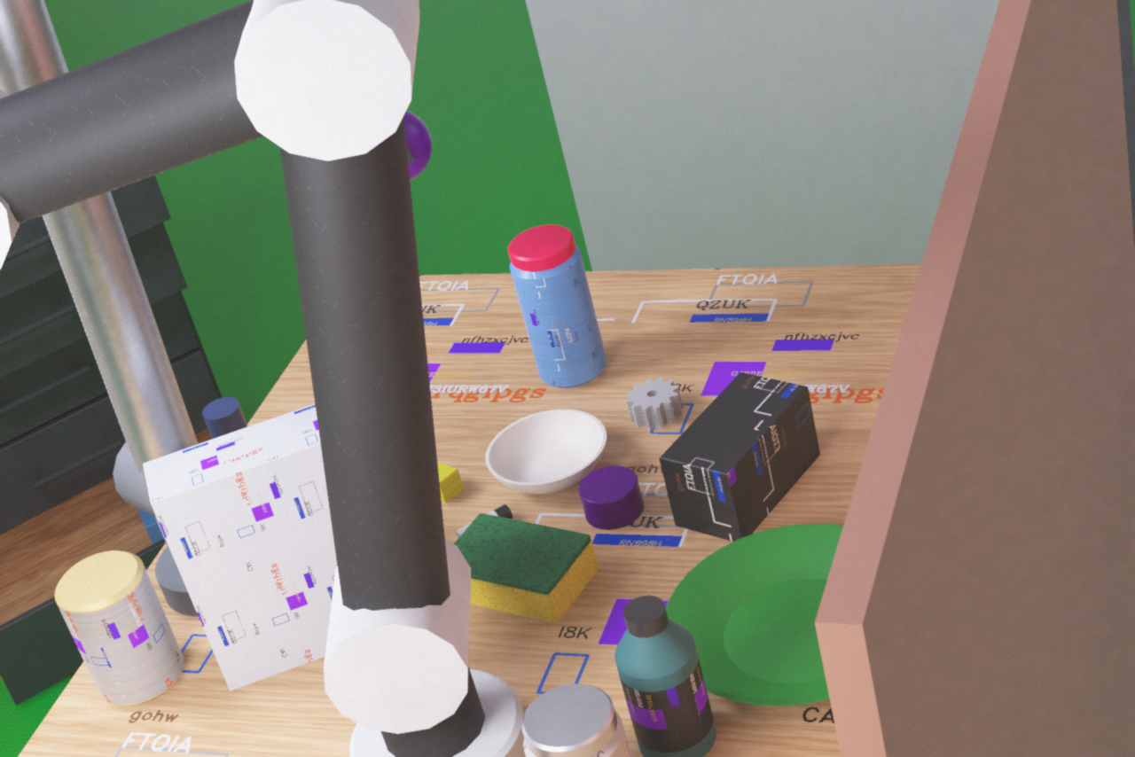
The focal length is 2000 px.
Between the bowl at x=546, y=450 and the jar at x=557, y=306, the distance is 13 centimeters.
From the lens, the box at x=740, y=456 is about 161 centimeters away.
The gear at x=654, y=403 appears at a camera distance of 179 centimeters.
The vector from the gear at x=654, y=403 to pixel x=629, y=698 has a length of 42 centimeters.
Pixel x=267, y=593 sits 159 centimeters from the camera.
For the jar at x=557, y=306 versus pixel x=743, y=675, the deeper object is the jar at x=557, y=306.
